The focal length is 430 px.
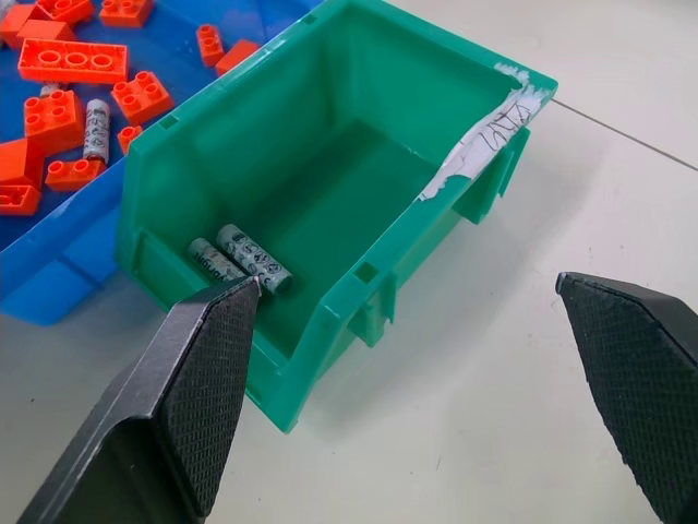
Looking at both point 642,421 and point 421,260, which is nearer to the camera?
point 642,421

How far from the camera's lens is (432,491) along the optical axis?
0.18 m

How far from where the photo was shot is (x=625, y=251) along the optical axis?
0.23 metres

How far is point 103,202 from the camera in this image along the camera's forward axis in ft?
0.65

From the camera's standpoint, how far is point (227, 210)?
243 millimetres

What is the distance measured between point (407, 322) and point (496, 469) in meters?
0.08

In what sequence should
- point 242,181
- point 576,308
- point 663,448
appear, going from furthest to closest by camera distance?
point 242,181
point 576,308
point 663,448

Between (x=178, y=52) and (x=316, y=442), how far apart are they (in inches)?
11.25

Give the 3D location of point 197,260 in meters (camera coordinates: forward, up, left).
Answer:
(0.221, 0.001, 0.075)

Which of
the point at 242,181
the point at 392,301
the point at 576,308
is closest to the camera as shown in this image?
the point at 576,308

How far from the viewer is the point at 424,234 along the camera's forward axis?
0.17 metres

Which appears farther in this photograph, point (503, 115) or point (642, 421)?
point (503, 115)

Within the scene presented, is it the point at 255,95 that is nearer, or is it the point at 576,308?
the point at 576,308

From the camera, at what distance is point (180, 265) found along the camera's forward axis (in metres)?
0.19

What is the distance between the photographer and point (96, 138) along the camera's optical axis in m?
0.27

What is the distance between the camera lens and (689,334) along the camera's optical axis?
0.07 m

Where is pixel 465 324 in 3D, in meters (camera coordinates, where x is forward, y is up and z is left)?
(0.216, -0.032, -0.061)

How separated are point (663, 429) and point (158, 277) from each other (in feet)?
0.64

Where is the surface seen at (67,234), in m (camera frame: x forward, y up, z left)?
(0.192, 0.012, 0.125)

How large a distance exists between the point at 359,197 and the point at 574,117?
0.15m

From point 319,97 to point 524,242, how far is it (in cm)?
14.5

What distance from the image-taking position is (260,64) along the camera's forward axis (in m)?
0.21

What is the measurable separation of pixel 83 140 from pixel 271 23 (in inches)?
5.70
